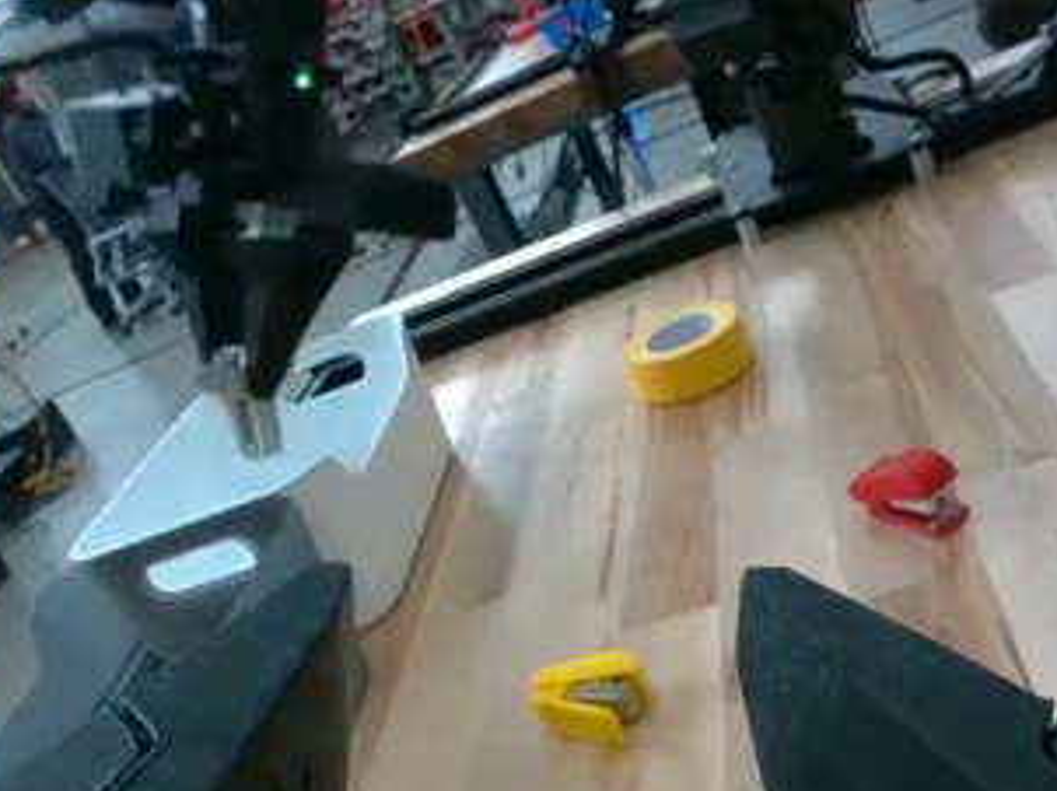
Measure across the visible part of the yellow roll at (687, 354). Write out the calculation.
Real span ≈ 5.9 cm
Opposite edges: (632, 375), (743, 333)
Apparent span = √((743 - 632)² + (375 - 333)²) = 119 px
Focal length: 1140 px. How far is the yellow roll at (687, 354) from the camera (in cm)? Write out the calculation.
Distance from the camera = focal length × real span / apparent span = 1140 × 5.9 / 119 = 56.5 cm
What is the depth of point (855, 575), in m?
0.39
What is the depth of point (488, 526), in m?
0.55
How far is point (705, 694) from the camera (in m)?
0.38
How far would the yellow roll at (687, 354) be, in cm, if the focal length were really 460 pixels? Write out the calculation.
Distance from the camera = focal length × real span / apparent span = 460 × 5.9 / 119 = 22.8 cm
